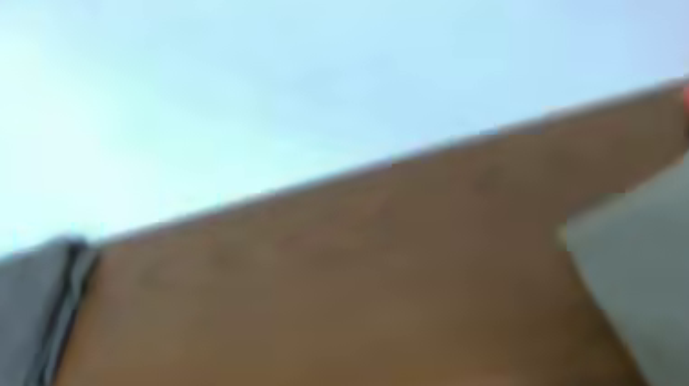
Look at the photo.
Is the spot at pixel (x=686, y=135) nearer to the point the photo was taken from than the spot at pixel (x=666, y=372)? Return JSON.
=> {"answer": false}
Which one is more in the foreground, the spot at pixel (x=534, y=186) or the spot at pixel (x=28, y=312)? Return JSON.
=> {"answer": "spot at pixel (x=534, y=186)"}
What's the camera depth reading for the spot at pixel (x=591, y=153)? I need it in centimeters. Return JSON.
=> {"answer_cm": 65.1}
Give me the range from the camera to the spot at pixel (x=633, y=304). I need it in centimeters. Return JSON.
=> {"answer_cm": 48.4}
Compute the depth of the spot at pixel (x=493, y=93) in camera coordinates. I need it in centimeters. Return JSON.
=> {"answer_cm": 67.6}
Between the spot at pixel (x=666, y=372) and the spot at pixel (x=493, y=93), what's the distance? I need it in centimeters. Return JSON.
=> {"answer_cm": 35.6}
